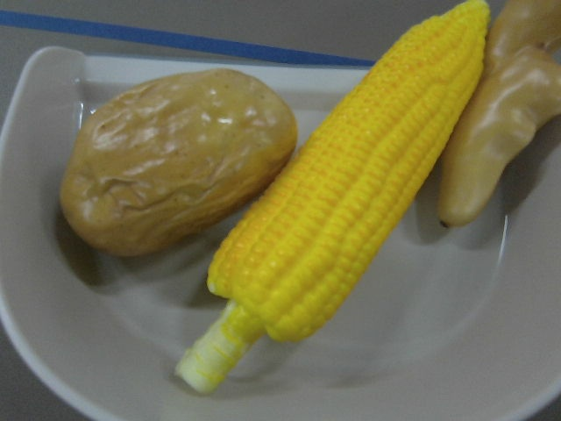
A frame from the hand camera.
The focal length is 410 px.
**Question:** What's the distance between point 96,137 and the corn near 351,193? Answer in a sentence.
**Answer:** A straight line from point 96,137 to the corn near 351,193 would be 91 millimetres long.

**Question:** Need depth of the corn near 351,193 from the camera. Answer in a sentence.
**Answer:** From where the picture was taken, the corn near 351,193 is about 143 millimetres away.

**Question:** Depth to point 71,171, please. Answer in a sentence.
**Answer:** The picture puts point 71,171 at a depth of 144 millimetres.

**Question:** Would you say point 96,137 sits under 100 millimetres away from the camera? (yes/no)
**Answer:** No

